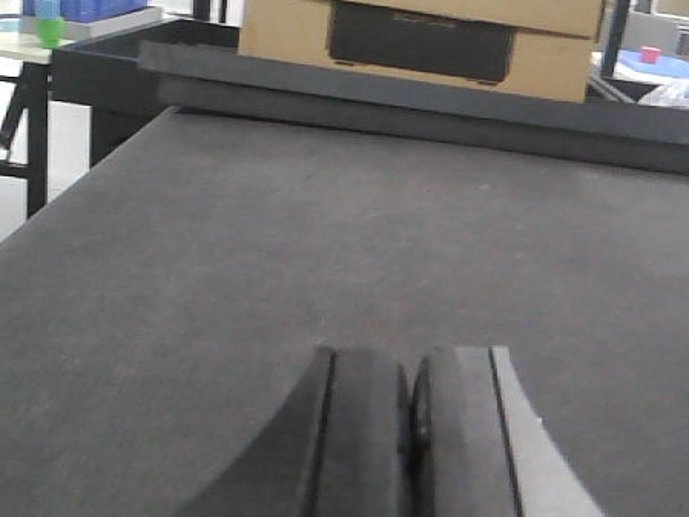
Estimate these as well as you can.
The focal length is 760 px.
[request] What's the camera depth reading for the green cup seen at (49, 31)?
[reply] 137.4 cm
